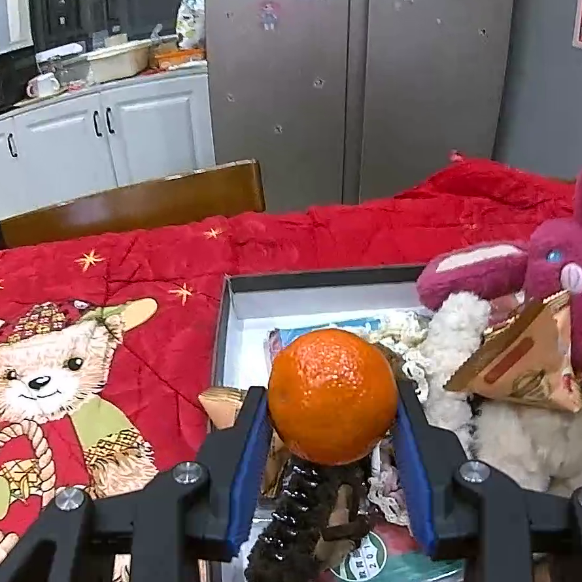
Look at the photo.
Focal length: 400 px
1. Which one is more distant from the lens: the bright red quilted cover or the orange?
bright red quilted cover
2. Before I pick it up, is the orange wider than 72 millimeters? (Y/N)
N
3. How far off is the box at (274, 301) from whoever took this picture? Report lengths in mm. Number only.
281
